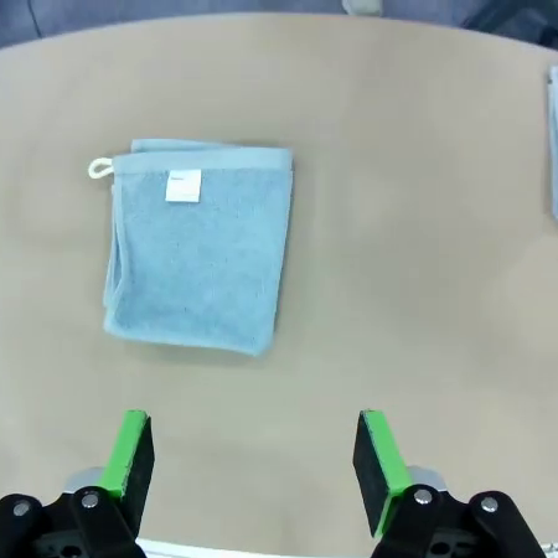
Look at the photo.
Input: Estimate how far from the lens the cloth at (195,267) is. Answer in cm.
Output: around 43 centimetres
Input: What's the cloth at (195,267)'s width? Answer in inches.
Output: around 7 inches
